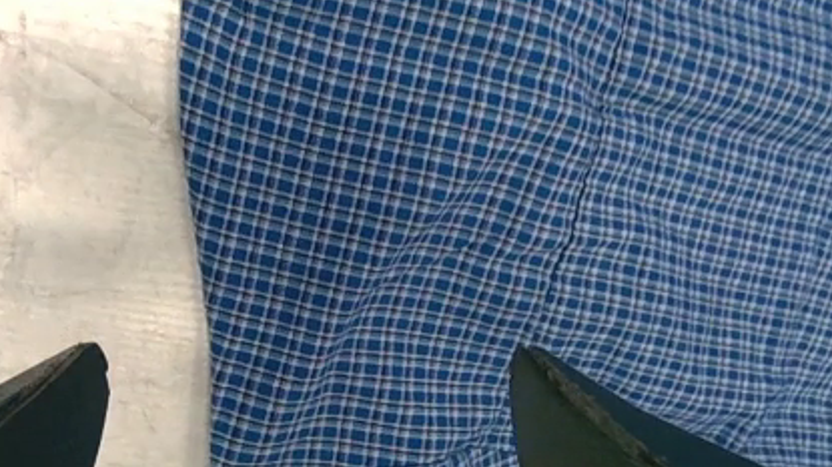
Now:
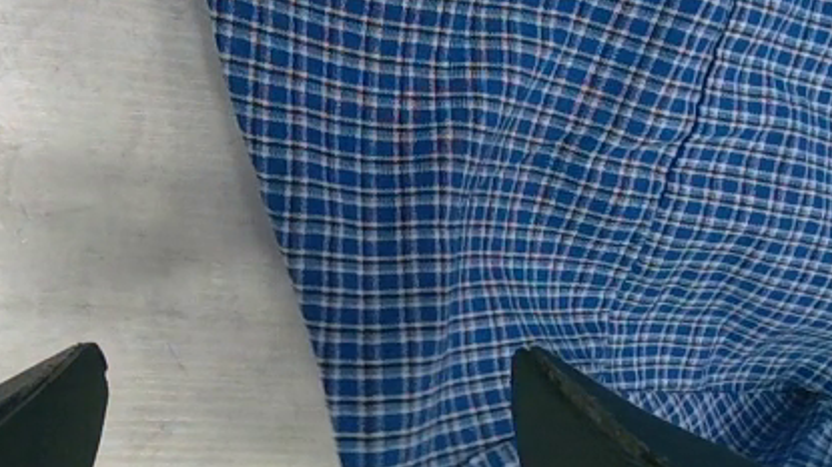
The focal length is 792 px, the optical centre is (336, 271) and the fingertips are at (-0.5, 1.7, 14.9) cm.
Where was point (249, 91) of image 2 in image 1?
[201, 191]
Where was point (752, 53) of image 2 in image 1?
[615, 182]
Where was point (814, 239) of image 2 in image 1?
[669, 331]
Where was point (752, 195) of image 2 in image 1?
[619, 294]
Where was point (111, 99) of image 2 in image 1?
[108, 206]
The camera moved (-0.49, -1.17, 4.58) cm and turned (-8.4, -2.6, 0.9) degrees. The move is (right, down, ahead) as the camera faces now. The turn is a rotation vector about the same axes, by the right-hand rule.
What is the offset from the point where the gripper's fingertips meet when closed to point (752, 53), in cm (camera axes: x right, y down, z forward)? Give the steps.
In image 1: (615, 182)
Lens distortion: small
With the camera's turn undone = (615, 182) rotated by (8.4, 2.6, -0.9) degrees = (662, 54)
Parallax in x = 662 - 752 = -90 px
Pixels from centre = 662 - 336 = 326 px
Depth = (focal length · move right - pixels from centre · move ahead) / parallax = (792 · (-0.49) - 326 · 4.58) / (-90) = (-388.08 - 1493.08) / (-90) = -1881.16 / (-90) = 20.9 cm
Right of the camera = (x - centre x) · depth / focal length = (752 - 336) · 20.9 / 792 = 11.0 cm
Down from the camera = (y - centre y) · depth / focal length = (53 - 271) · 20.9 / 792 = -5.8 cm
From the fingertips = (right, down, depth) - fingertips = (11.0, -5.8, 20.9) - (-0.5, 1.7, 14.9) = (11.5, -7.5, 6.0) cm
If I closed now, would that point be between the fingertips? no
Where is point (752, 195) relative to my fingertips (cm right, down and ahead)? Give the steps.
In image 1: (619, 294)
Lens distortion: small
With the camera's turn undone = (619, 294) rotated by (8.4, 2.6, -0.9) degrees = (662, 172)
Parallax in x = 662 - 752 = -90 px
Pixels from centre = 662 - 336 = 326 px
Depth = (focal length · move right - pixels from centre · move ahead) / parallax = (792 · (-0.49) - 326 · 4.58) / (-90) = (-388.08 - 1493.08) / (-90) = -1881.16 / (-90) = 20.9 cm
Right of the camera = (x - centre x) · depth / focal length = (752 - 336) · 20.9 / 792 = 11.0 cm
Down from the camera = (y - centre y) · depth / focal length = (195 - 271) · 20.9 / 792 = -2.0 cm
From the fingertips = (right, down, depth) - fingertips = (11.0, -2.0, 20.9) - (-0.5, 1.7, 14.9) = (11.5, -3.7, 6.0) cm
If I closed now, would that point be between the fingertips? no
